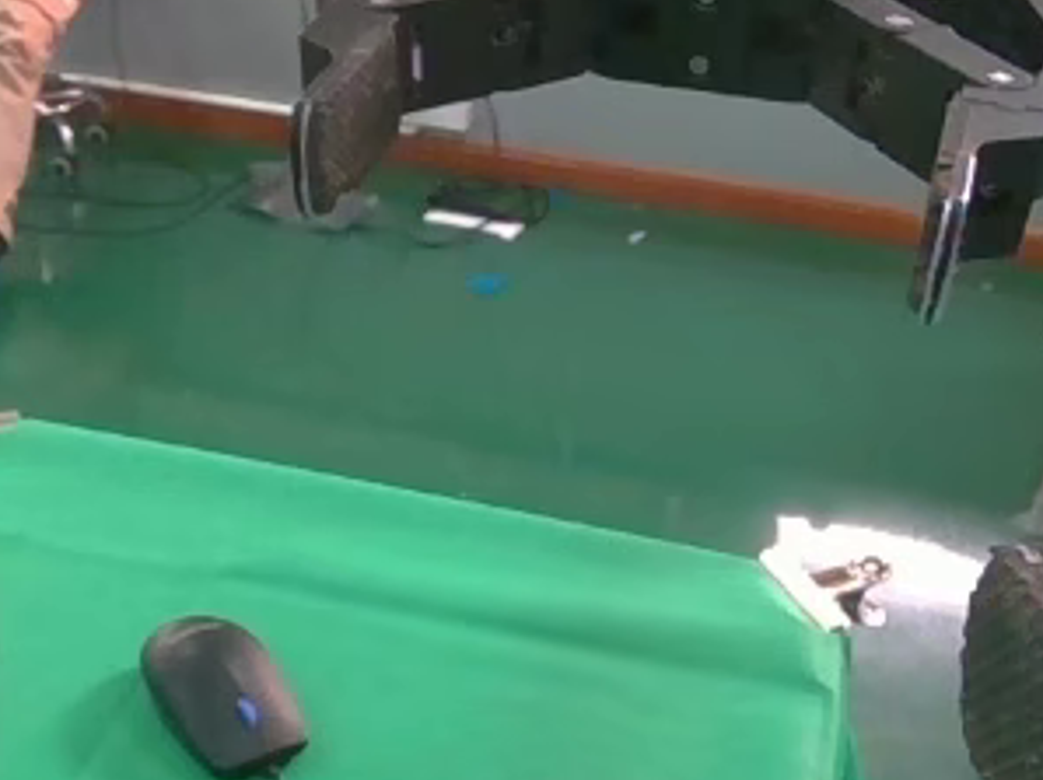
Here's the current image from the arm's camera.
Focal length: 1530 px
Suppose the mouse moved straight down the image without any sideways drift. Would it end up in the left half of the frame?
Options: yes | no

yes

If this image were projected onto a see-through screen, is the mouse on the left or right for viewers on the projector's side?
Options: left | right

left

